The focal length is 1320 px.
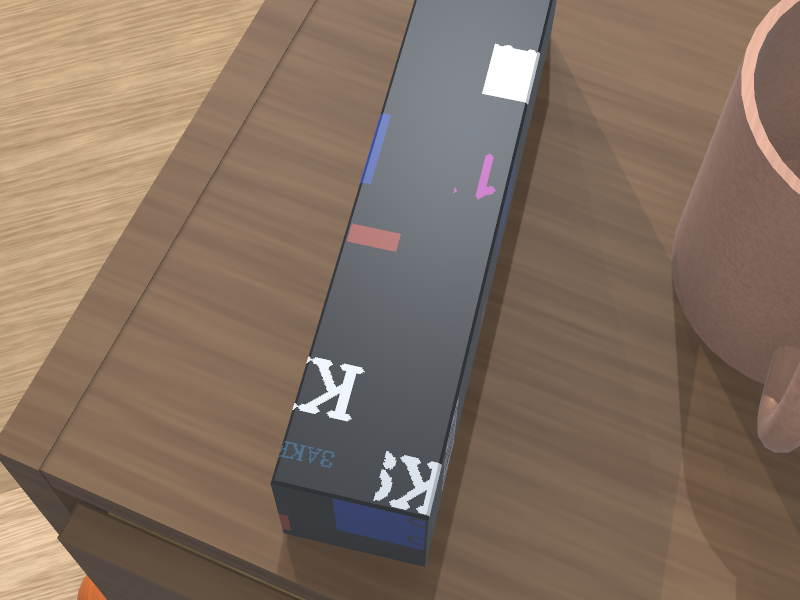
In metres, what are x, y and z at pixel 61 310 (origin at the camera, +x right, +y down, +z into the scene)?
(-0.511, 0.016, 1.989)

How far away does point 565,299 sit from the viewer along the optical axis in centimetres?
38.6

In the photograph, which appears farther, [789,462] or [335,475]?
[789,462]

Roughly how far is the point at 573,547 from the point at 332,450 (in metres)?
0.077

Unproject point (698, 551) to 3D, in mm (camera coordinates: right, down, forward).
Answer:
(80, 67, 353)

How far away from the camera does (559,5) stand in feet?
1.425

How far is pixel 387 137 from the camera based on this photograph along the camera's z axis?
359 mm

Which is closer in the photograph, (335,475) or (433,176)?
(335,475)

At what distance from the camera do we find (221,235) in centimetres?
39.5

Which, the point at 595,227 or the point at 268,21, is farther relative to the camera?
the point at 268,21

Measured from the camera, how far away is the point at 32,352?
1958mm

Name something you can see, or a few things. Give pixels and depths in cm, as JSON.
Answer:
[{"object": "box", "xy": [413, 281], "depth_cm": 34.0}]

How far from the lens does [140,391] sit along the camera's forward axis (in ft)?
1.222

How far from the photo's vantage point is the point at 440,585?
34.8cm

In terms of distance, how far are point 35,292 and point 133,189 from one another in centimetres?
22.6

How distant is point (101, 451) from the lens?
36.5 centimetres

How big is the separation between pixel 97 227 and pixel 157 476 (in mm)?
1747

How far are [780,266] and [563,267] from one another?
0.264 feet
